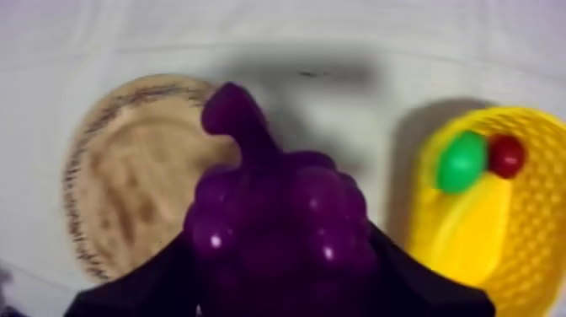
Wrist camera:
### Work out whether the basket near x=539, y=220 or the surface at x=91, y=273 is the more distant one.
Of the basket near x=539, y=220 and the surface at x=91, y=273, the one sitting further away is the surface at x=91, y=273.

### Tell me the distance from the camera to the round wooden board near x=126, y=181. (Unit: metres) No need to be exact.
In this image, the depth of the round wooden board near x=126, y=181 is roughly 0.36 m.

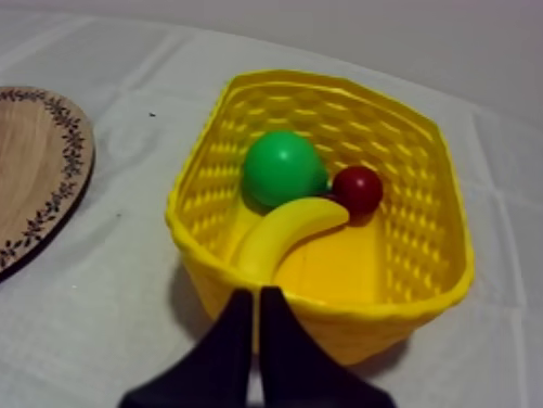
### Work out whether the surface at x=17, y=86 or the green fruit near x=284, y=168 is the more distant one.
Of the surface at x=17, y=86 and the green fruit near x=284, y=168, the one sitting further away is the surface at x=17, y=86.

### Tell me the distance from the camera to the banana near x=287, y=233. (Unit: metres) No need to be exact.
In this image, the depth of the banana near x=287, y=233 is roughly 0.32 m.

